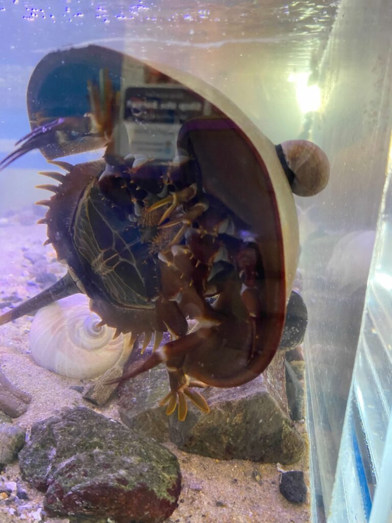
### For this photo, is the snail shell at (75, 340) or the spot at (247, 411) closer to the camera?
The spot at (247, 411).

### Distance between the mossy green rock at (225, 421) and the snail shell at (75, 340) please
In meters, please.
About 0.137 m.

### Please tell me the depth of the small pebble at (293, 486) as seen from the camera. In meters, please.
About 0.247 m.

### I'd like the distance from the camera to the mossy green rock at (225, 421). In meters, please.
About 0.265 m.

### Please tell me the depth of the spot at (55, 365) as seen from the camera. In meters, please.
About 0.337 m.

### Depth check: which is nearer the camera, the spot at (123, 352) or the spot at (53, 98)?
The spot at (53, 98).

